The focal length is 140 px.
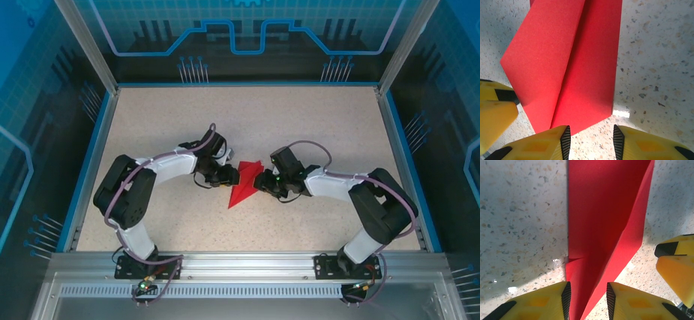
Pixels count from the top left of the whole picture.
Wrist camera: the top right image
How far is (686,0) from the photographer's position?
2.54 inches

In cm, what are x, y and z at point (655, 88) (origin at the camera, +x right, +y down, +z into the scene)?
(4.1, 0.5, 8.3)

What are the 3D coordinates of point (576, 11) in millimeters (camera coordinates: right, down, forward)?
(-8, -49, 100)

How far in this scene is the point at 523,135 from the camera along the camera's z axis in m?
0.23

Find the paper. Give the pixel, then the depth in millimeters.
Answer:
[572,64], 118 millimeters

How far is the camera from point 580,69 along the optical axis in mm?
114

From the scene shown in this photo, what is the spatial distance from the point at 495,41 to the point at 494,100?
126 millimetres

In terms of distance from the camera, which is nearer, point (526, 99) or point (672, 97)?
point (672, 97)

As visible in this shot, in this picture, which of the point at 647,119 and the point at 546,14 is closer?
the point at 647,119

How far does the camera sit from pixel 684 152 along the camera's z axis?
5.7 cm

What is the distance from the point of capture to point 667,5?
70mm

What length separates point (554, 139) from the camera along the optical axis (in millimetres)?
70

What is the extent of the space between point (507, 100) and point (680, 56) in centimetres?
15.9

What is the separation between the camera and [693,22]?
2.56 inches

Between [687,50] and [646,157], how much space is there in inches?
2.17

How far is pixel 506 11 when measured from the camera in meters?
0.17

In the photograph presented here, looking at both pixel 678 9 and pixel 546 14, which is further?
pixel 546 14

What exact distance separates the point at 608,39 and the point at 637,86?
36mm
